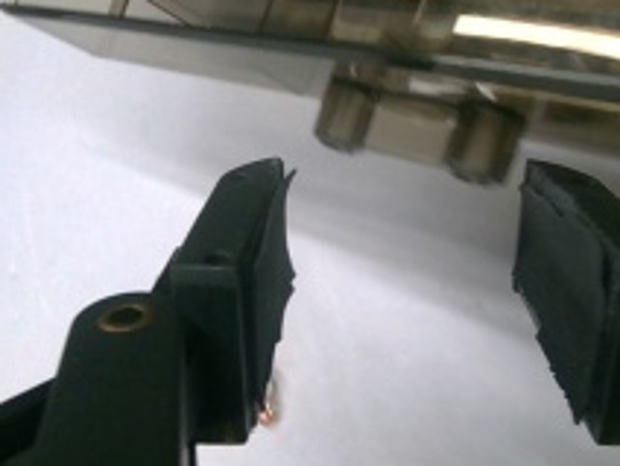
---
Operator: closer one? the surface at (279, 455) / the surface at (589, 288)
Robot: The surface at (589, 288).
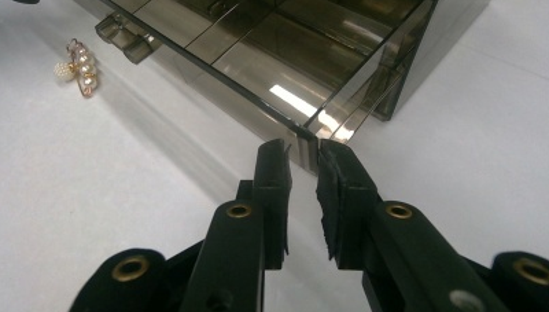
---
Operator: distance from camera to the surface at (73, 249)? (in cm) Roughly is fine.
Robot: 14 cm.
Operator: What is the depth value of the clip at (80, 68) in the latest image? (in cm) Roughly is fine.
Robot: 20 cm.
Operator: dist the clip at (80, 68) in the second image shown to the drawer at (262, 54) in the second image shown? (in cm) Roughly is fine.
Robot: 12 cm.
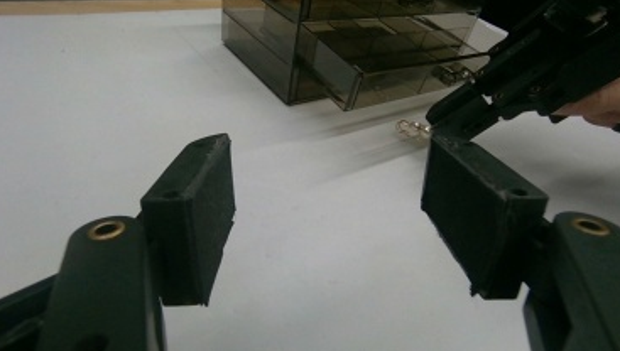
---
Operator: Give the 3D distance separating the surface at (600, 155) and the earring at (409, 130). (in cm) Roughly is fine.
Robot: 21 cm.
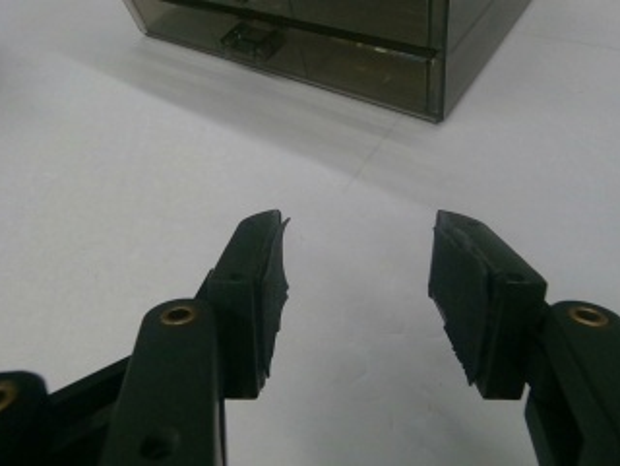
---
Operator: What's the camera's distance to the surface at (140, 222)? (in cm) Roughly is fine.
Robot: 20 cm.
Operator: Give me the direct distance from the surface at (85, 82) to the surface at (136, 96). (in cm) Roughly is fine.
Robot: 5 cm.
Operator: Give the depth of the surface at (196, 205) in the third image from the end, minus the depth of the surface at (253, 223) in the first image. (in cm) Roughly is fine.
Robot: 7 cm.
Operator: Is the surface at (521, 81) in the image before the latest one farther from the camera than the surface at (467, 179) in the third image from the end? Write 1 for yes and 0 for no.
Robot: 1
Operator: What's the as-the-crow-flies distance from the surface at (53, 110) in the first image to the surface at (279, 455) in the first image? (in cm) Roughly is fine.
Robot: 17 cm.
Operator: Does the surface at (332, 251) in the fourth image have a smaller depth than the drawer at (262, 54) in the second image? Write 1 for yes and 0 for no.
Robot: 1
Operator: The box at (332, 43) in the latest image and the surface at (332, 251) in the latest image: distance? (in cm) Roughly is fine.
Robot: 10 cm.
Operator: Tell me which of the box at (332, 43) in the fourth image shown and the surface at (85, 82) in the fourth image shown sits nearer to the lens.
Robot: The box at (332, 43) in the fourth image shown.
